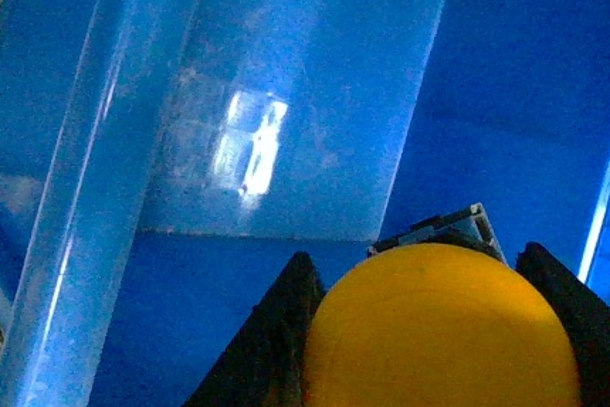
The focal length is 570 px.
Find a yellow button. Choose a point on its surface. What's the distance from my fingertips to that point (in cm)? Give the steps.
Where the fingertips would meet: pixel (404, 260), depth ~ 10.2 cm
Yellow button: pixel (440, 375), depth ~ 7.2 cm
Ahead = object depth - fingertip depth = 7.2 - 10.2 = -3.0 cm
Right of the fingertips ~ 0.2 cm
Down from the fingertips ~ 0.8 cm
Straight-line distance = sqrt(ahead**2 + right**2 + down**2) = sqrt((-3.0)**2 + 0.2**2 + 0.8**2) = 3.1 cm
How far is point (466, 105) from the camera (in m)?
0.450
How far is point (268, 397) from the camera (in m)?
0.067
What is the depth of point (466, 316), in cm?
7.4
